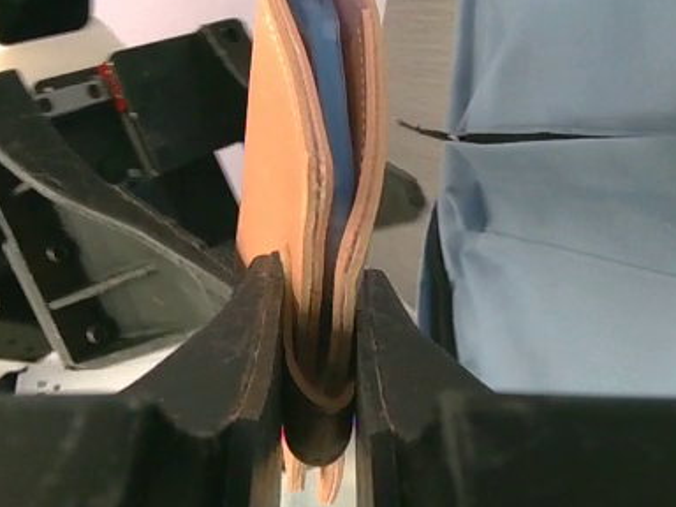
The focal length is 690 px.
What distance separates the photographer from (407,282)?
612 millimetres

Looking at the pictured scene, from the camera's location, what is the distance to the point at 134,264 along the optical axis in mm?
214

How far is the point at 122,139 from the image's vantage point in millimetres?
247

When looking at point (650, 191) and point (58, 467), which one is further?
point (650, 191)

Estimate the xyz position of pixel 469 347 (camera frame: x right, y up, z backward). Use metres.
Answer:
(0.074, -0.053, -0.397)

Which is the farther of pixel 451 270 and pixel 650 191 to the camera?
pixel 451 270

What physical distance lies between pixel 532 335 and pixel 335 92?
9.82 inches

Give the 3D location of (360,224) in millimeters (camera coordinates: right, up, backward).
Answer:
(4, 5, -118)

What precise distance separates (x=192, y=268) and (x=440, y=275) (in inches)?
9.67

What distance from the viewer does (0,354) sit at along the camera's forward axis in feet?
1.237

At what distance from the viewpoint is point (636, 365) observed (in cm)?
27.2

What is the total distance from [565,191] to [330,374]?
0.176 meters

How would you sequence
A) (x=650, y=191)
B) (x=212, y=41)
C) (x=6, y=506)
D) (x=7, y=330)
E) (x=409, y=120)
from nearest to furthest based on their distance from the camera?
(x=6, y=506), (x=650, y=191), (x=212, y=41), (x=7, y=330), (x=409, y=120)

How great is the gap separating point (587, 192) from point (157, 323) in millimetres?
159

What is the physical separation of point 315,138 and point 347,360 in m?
0.038

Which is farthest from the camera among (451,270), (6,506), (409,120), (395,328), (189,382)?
(409,120)

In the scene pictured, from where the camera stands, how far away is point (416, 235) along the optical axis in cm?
60.3

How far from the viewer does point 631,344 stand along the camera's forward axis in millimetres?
274

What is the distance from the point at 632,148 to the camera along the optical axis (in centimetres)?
21.3

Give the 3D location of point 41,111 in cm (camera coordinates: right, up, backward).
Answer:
(-9.7, 4.6, -22.1)

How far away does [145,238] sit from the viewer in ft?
0.634

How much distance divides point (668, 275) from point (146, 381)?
0.216 metres

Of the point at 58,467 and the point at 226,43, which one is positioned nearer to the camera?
the point at 58,467
